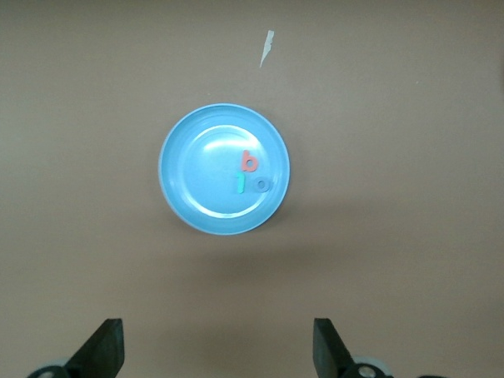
Straight-line range from the fingertips to the blue plate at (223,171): 0.36 m.
